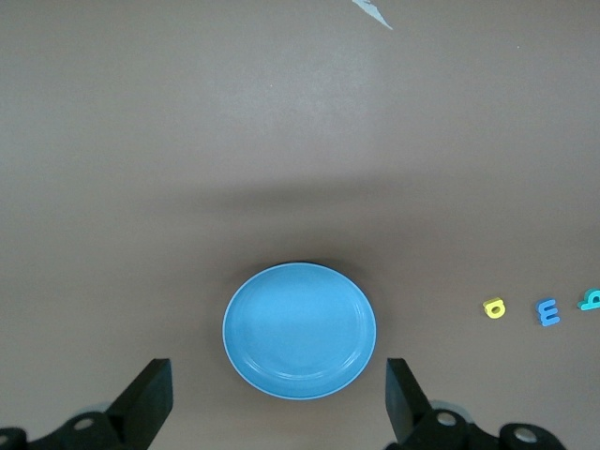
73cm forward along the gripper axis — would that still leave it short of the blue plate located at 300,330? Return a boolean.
False
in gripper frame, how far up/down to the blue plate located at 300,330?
Down 10.2cm
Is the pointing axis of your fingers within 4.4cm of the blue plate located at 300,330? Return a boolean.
False
